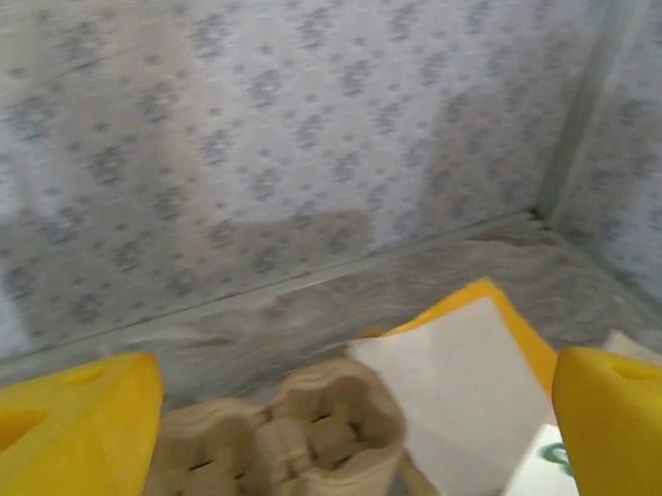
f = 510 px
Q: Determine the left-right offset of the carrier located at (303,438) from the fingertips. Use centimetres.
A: 3.9 to the left
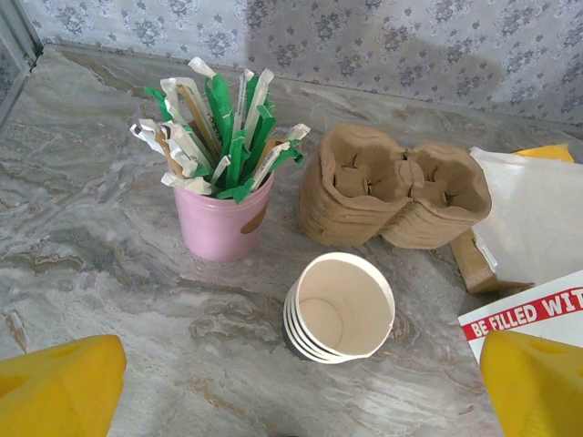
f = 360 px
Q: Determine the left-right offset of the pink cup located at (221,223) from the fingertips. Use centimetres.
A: 8.1 to the left
